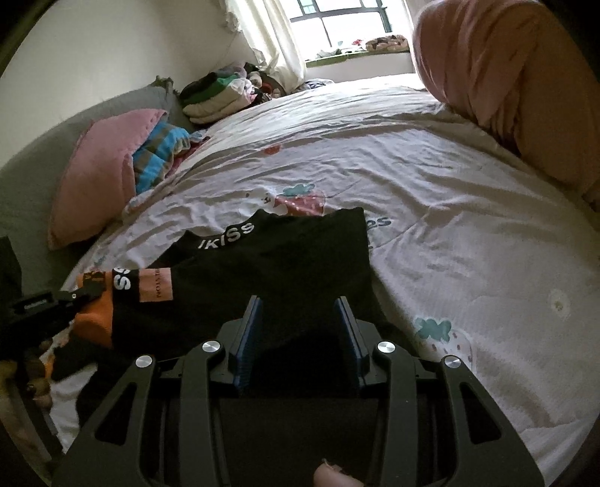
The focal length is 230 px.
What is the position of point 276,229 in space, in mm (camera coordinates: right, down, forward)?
(-30, -22, 306)

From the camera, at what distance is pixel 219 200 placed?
435 millimetres

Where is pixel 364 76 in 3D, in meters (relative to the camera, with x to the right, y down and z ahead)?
(0.749, -1.926, 2.016)

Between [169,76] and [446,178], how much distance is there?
2.469 m

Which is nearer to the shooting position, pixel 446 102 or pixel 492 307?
pixel 492 307

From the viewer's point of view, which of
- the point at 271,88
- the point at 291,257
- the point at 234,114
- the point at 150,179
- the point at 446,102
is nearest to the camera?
the point at 291,257

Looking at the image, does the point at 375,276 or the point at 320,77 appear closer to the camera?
the point at 375,276

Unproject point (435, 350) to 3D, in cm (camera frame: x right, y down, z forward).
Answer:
(9.9, 7.5, 13.2)

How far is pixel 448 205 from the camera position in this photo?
240 millimetres

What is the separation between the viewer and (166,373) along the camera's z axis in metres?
0.062

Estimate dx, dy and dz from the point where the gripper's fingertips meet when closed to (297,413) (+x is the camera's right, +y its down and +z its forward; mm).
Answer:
(-2, 86, 7)

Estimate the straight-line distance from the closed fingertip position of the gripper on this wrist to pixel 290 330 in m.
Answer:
0.072

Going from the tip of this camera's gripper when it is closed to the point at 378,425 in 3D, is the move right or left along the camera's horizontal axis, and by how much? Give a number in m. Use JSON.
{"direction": "right", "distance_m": 0.021}

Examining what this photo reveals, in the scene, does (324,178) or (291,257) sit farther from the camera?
(324,178)

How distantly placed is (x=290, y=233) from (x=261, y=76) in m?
2.244

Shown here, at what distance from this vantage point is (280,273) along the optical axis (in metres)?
0.246

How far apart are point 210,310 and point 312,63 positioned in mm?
2738

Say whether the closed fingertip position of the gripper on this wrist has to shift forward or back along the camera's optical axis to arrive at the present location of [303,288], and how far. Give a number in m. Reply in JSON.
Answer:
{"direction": "forward", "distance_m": 0.091}

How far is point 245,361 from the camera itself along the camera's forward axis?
77 millimetres

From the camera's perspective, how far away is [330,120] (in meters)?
0.607

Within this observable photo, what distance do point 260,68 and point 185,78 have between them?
2.711 feet

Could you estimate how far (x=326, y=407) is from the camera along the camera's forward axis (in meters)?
0.135

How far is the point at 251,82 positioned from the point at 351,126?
1571mm

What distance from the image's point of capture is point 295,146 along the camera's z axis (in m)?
0.503

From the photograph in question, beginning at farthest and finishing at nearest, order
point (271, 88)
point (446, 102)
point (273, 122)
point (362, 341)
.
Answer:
point (271, 88) → point (273, 122) → point (446, 102) → point (362, 341)

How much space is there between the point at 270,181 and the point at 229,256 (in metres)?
0.190

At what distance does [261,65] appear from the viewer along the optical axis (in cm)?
188.4
